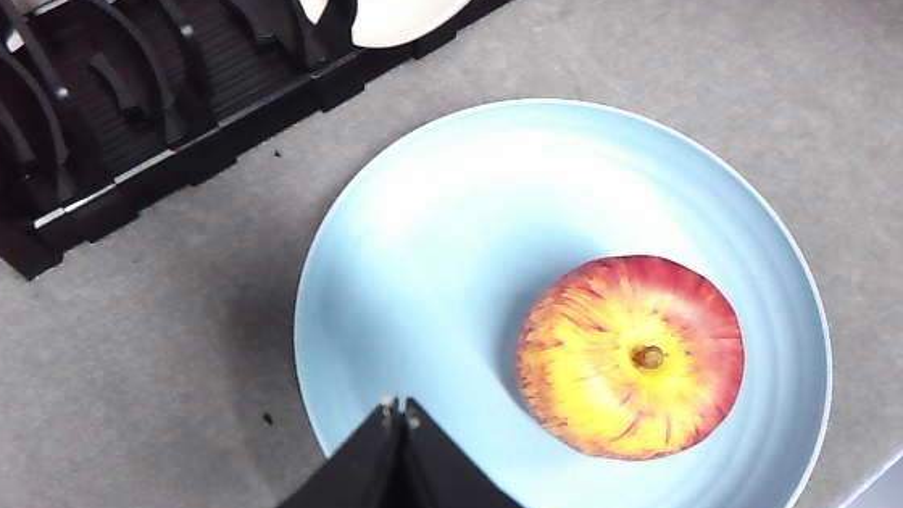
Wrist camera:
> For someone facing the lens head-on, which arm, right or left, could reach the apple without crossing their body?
Left.
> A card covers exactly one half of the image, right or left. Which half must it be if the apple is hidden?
Right.
